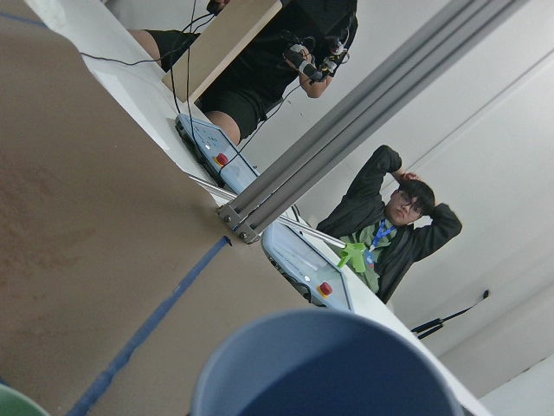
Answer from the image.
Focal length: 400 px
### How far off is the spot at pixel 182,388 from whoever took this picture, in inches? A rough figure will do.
13 in.

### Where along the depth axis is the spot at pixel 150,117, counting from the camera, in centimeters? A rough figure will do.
91 cm.

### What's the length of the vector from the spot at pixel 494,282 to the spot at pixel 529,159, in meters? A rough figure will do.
0.77 m.

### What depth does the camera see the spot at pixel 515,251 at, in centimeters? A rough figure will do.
243 cm.

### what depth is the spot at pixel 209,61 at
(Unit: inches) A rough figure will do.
45 in.

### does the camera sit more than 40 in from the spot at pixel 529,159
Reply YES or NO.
YES.

